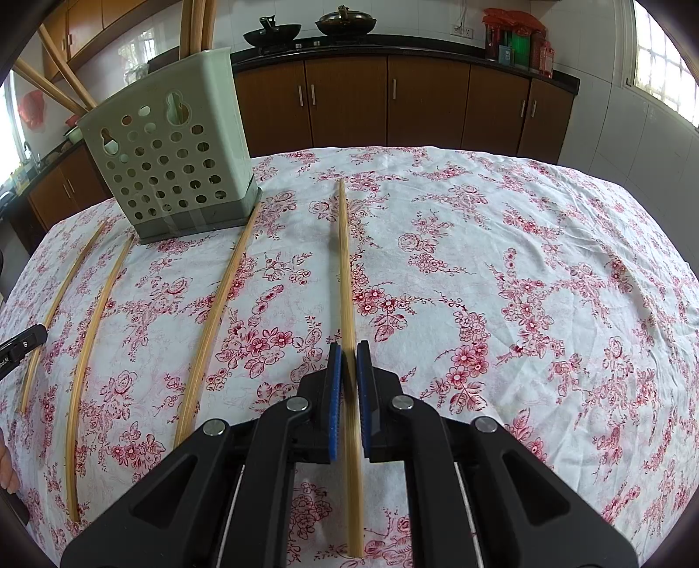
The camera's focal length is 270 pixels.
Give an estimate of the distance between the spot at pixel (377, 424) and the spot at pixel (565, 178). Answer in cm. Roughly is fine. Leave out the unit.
40
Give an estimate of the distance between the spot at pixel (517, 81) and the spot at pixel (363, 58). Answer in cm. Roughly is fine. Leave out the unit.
79
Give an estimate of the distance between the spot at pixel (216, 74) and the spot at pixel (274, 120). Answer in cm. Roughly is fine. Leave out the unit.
118
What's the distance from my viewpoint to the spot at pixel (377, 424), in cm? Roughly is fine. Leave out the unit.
7
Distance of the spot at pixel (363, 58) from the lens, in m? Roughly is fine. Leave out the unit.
0.86
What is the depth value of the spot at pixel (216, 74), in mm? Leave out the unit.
114
